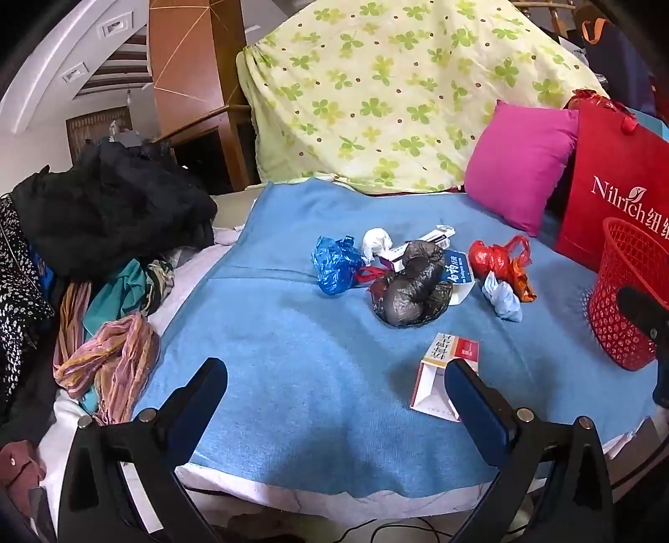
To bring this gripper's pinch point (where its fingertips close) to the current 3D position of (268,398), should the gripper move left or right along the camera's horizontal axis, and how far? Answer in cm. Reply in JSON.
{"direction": "left", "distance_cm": 7.4}

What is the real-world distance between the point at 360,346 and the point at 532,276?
325mm

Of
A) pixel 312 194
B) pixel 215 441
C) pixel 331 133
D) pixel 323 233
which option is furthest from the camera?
pixel 331 133

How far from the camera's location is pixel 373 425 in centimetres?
21.1

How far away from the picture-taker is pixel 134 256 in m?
0.482

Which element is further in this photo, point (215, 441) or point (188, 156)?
point (188, 156)

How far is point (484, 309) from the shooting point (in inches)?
12.02

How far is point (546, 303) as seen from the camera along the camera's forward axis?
0.950ft

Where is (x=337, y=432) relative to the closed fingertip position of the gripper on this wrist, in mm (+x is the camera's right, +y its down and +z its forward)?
(4, 106, 89)

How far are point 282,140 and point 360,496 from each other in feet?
3.963

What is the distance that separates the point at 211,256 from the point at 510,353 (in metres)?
0.682

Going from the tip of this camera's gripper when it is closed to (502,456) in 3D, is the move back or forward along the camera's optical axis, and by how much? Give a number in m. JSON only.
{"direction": "back", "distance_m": 0.079}

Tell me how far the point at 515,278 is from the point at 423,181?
0.669 meters

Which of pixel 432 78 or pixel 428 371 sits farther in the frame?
pixel 432 78

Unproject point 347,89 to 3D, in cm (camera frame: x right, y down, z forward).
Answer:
(5.6, -82.6, 84.4)

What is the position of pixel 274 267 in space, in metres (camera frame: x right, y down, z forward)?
(-0.119, -0.038, 0.501)

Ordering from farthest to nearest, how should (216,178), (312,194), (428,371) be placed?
(216,178) → (312,194) → (428,371)

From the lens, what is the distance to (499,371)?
0.749ft

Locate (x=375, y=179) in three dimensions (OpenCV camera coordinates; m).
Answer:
(0.154, -0.394, 0.879)

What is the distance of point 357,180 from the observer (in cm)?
88.5

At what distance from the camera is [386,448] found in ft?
0.631

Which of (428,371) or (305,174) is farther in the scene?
(305,174)

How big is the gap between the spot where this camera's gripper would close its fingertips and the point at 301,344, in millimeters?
197

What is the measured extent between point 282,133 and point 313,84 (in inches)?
10.49

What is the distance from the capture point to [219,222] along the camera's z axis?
2.564 feet

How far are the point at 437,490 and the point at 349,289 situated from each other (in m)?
0.309

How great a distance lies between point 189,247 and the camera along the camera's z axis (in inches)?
26.13
